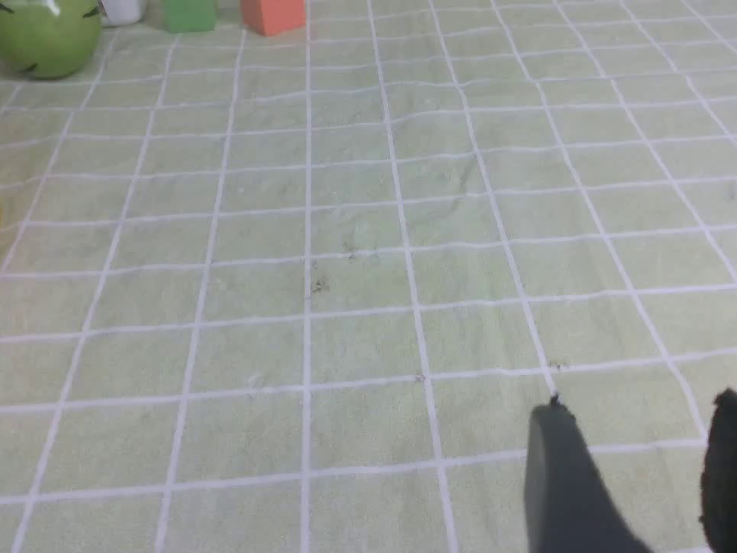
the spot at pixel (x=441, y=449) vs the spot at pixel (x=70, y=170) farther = spot at pixel (x=70, y=170)
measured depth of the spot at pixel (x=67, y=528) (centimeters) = 24
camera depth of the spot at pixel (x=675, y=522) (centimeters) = 23
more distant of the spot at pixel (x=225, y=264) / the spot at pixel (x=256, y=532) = spot at pixel (x=225, y=264)
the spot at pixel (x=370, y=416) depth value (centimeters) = 27
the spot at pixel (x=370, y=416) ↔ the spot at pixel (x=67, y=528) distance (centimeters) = 11
